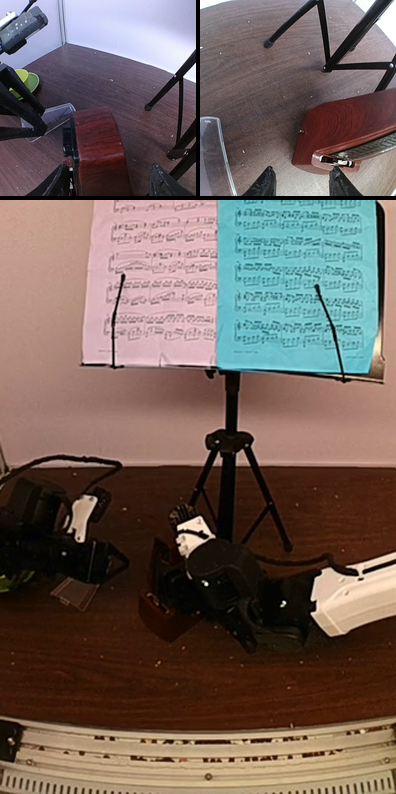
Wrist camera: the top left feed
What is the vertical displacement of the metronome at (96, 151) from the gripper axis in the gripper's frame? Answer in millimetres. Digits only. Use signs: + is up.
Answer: 35
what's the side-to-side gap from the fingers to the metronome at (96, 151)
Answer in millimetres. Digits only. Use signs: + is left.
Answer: 7
